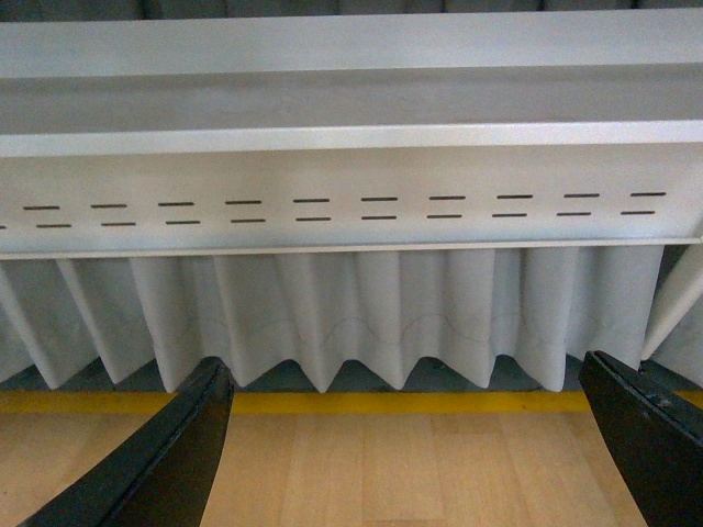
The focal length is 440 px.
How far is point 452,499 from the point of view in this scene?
65.5 cm

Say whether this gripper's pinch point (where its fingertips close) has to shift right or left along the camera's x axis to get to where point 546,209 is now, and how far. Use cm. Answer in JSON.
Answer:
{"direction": "right", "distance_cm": 25.9}

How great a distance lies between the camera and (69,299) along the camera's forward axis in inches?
30.08

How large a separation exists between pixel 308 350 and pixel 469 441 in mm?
309

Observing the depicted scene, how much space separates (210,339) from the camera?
0.766 meters

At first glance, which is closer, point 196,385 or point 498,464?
point 196,385

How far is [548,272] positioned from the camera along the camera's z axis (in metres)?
0.678

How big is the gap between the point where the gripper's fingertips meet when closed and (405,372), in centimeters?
68.0

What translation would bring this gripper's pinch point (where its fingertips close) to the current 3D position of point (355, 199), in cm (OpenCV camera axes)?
(-0.3, -11.7, 49.8)

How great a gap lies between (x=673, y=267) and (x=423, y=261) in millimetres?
381

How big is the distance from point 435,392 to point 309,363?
0.794ft

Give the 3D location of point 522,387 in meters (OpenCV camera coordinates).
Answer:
(0.313, 0.218, 0.801)

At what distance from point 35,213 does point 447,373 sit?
711 mm

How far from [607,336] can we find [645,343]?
0.064 m

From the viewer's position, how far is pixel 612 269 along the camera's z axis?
663mm

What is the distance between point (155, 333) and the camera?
0.718 metres

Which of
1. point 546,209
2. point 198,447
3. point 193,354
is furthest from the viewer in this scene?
point 193,354

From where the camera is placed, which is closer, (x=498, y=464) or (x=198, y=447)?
(x=198, y=447)

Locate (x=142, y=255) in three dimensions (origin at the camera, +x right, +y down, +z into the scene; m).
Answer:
(-0.312, -0.020, 0.649)

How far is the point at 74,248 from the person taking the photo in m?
0.647

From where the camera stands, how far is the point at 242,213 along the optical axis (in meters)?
0.614

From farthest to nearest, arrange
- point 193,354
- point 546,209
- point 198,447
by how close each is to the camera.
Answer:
point 193,354
point 546,209
point 198,447

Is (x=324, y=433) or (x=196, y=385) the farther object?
(x=324, y=433)

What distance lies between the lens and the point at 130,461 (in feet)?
0.227

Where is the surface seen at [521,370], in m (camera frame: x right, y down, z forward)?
(0.319, 0.192, 0.821)

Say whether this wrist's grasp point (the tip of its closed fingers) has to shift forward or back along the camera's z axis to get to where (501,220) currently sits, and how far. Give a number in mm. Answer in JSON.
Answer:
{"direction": "forward", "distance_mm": 511}

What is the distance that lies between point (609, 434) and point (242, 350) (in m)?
0.692
